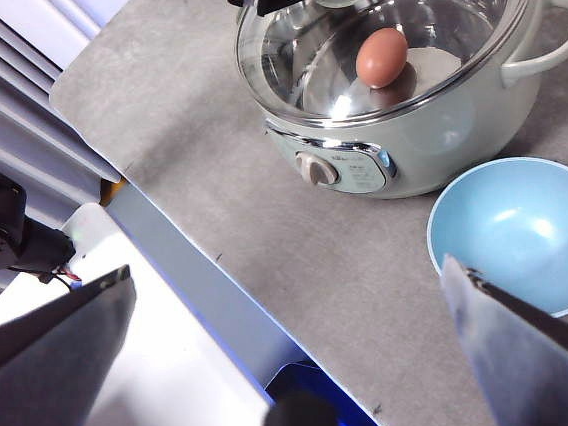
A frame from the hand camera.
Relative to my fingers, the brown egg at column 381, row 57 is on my right.
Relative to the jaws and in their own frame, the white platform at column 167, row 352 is 12.6 cm left, 24.5 cm down and 24.9 cm forward.
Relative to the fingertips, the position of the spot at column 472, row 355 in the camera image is lower.
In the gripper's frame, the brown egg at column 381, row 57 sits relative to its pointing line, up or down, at 3.7 cm up.
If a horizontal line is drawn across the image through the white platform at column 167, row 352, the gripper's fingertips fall above it.
